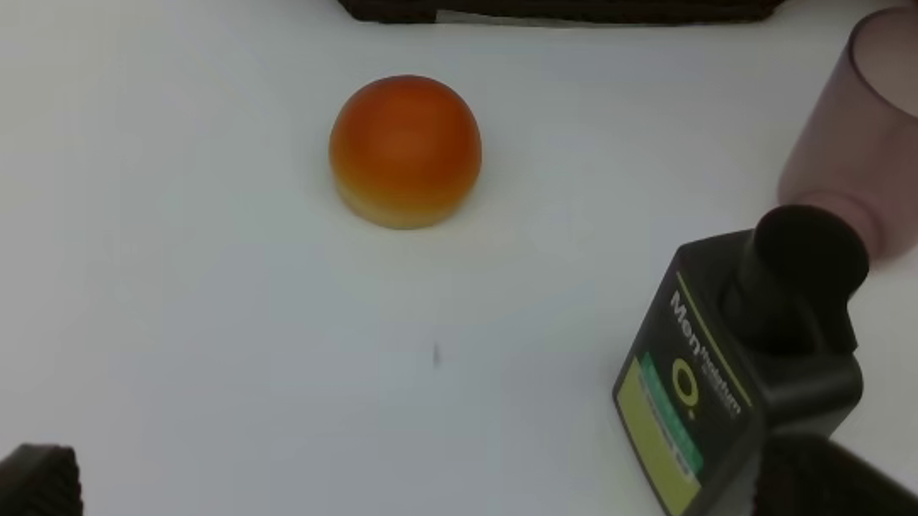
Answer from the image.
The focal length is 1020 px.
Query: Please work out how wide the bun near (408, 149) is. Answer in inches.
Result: 2.5
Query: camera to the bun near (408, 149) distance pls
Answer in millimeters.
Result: 420
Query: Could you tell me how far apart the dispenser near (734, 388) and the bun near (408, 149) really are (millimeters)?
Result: 166
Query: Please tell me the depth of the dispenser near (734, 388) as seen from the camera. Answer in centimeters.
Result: 31.0
